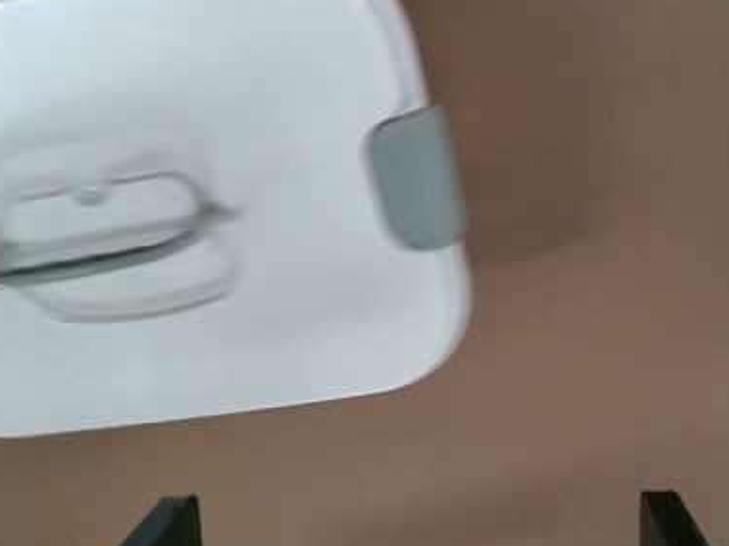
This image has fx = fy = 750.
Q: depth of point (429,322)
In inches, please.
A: 14.8 in
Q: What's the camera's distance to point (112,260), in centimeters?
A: 38.1 cm
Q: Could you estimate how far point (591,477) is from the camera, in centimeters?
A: 61.4 cm
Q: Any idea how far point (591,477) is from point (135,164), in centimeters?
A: 44.9 cm
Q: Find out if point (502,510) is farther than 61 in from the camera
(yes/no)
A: no
